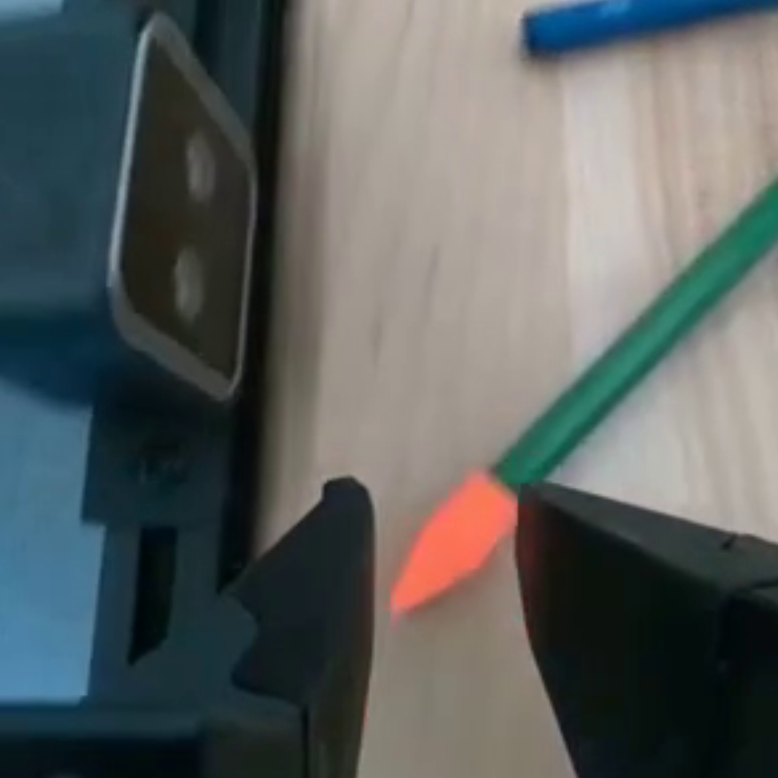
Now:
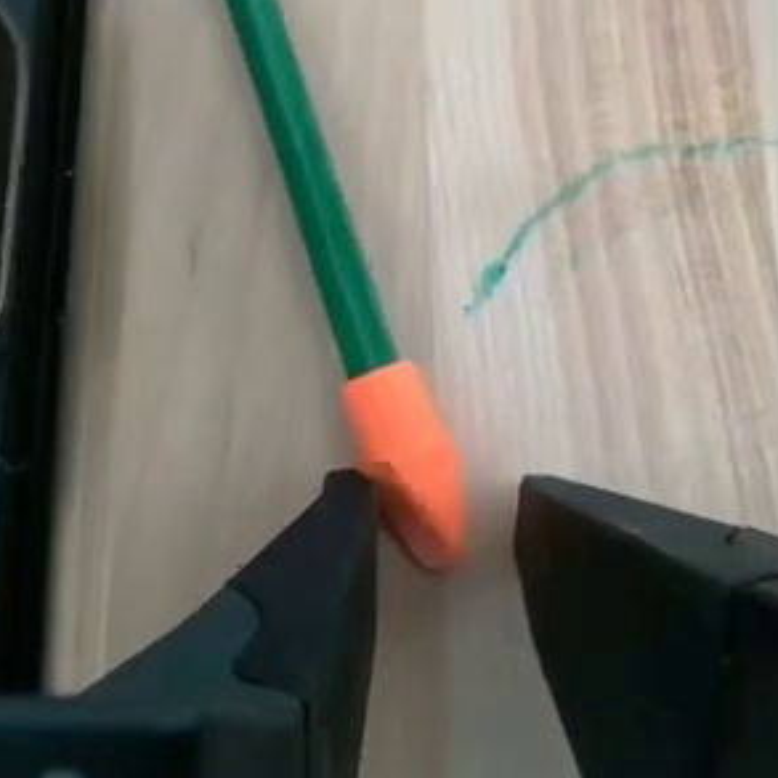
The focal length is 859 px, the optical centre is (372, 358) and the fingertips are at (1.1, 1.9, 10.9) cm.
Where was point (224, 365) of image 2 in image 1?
[402, 418]
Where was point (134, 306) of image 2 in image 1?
[329, 371]
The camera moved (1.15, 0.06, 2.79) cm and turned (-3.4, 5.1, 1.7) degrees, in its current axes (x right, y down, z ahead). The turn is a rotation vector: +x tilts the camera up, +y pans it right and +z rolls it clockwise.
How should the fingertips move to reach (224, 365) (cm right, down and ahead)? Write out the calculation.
Match in image 1: (402, 418)
Lens distortion: small
With the camera's turn undone = (402, 418) rotated by (3.4, -5.1, -1.7) degrees = (326, 367)
Disparity in x = 326 - 224 = 102 px
Pixels from centre = 326 - 372 = -46 px
Depth = (focal length × move right - pixels from centre × move ahead) / disparity = (859 × 1.15 - (-46) × 2.79) / 102 = (987.85 - (-128.34)) / 102 = 1116.19 / 102 = 10.9 cm
Right of the camera = (x - centre x) × depth / focal length = (224 - 372) × 10.9 / 859 = -1.9 cm
Down from the camera = (y - centre y) × depth / focal length = (365 - 358) × 10.9 / 859 = 0.1 cm
From the fingertips = (right, down, depth) - fingertips = (-1.9, 0.1, 10.9) - (1.1, 1.9, 10.9) = (-3.0, -1.8, 0.0) cm
Between the fingers? maybe
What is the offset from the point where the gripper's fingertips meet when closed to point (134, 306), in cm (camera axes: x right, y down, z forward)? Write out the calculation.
Match in image 1: (329, 371)
Lens distortion: small
With the camera's turn undone = (329, 371) rotated by (3.4, -5.1, -1.7) degrees = (251, 322)
Disparity in x = 251 - 134 = 117 px
Pixels from centre = 251 - 372 = -121 px
Depth = (focal length × move right - pixels from centre × move ahead) / disparity = (859 × 1.15 - (-121) × 2.79) / 117 = (987.85 - (-337.59)) / 117 = 1325.44 / 117 = 11.3 cm
Right of the camera = (x - centre x) × depth / focal length = (134 - 372) × 11.3 / 859 = -3.1 cm
Down from the camera = (y - centre y) × depth / focal length = (306 - 358) × 11.3 / 859 = -0.7 cm
From the fingertips = (right, down, depth) - fingertips = (-3.1, -0.7, 11.3) - (1.1, 1.9, 10.9) = (-4.2, -2.6, 0.4) cm
Between the fingers? no
